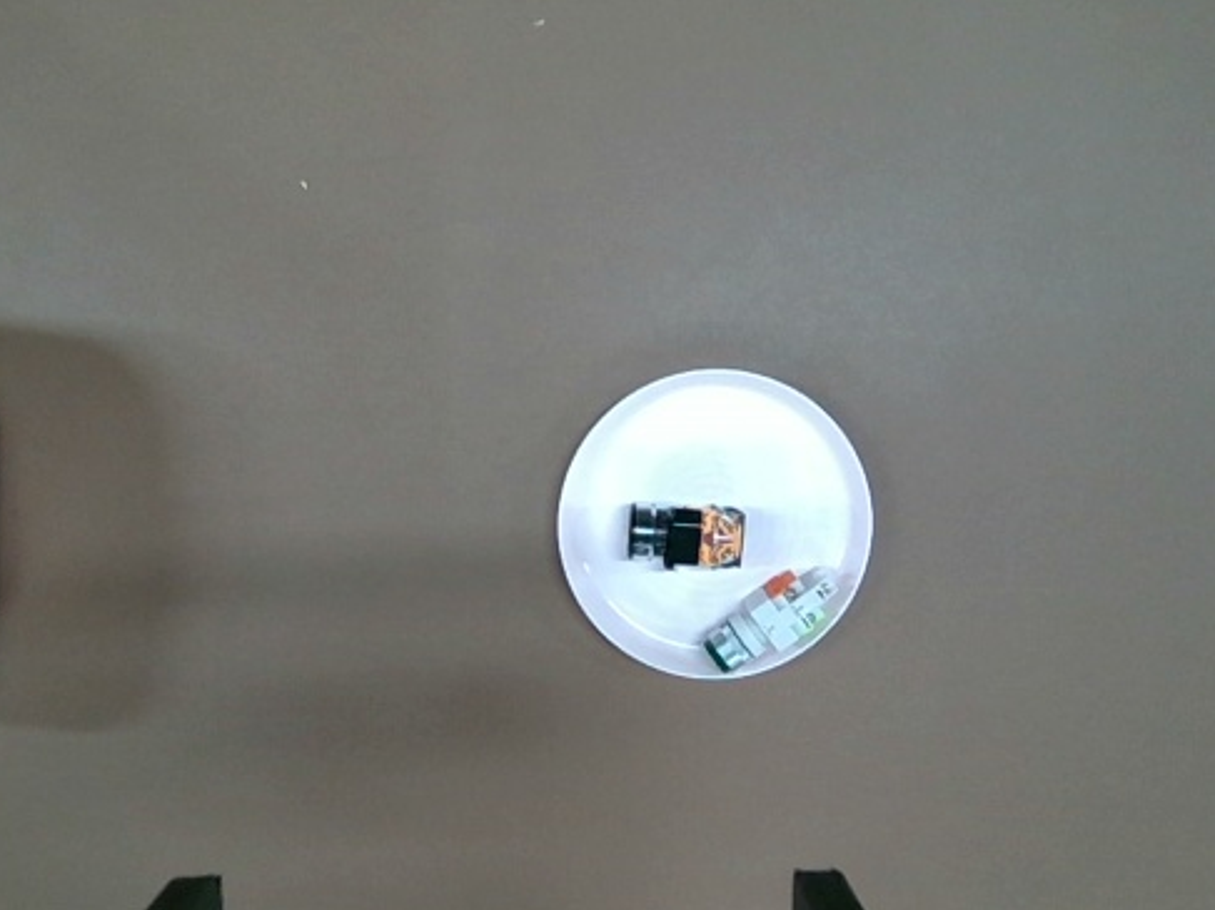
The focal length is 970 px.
the plate width estimate ... 18.6 centimeters
the plate camera distance ... 57.8 centimeters
